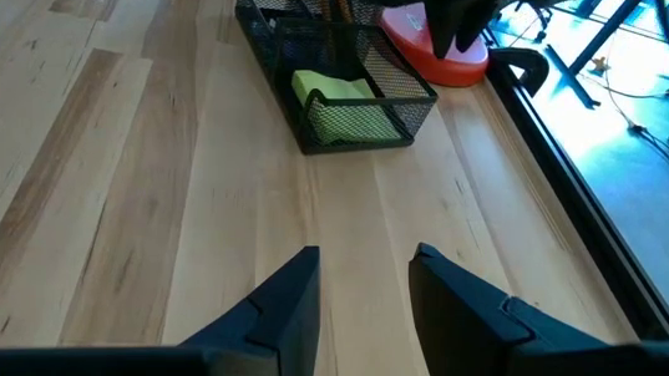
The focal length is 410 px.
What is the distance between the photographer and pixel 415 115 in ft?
1.080

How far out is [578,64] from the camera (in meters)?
2.876

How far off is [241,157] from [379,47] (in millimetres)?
180

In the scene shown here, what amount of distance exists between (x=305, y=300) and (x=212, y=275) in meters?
0.163

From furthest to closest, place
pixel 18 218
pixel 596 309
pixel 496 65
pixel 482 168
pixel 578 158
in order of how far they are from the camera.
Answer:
pixel 578 158
pixel 496 65
pixel 482 168
pixel 596 309
pixel 18 218

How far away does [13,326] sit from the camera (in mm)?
177

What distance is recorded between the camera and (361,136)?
1.052 feet

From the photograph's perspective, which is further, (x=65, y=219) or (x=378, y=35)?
(x=378, y=35)

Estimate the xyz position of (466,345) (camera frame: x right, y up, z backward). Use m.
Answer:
(0.024, -0.028, -0.072)

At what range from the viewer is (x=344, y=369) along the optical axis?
0.210 metres

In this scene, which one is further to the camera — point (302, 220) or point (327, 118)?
point (327, 118)

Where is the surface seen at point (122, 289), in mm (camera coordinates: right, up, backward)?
(-107, -51, -202)

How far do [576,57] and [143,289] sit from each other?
345.2cm

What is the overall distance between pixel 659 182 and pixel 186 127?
9.230 ft

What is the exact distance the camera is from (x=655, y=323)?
0.282 m

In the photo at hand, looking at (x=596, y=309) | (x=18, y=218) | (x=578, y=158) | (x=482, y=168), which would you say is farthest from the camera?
(x=578, y=158)

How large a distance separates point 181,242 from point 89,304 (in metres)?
0.054

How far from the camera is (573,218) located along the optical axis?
0.352 m

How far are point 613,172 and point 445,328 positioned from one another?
8.621 feet

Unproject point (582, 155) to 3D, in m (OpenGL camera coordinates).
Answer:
(1.380, 0.183, -2.249)

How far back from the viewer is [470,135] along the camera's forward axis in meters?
0.395

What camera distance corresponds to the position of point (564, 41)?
10.617 ft
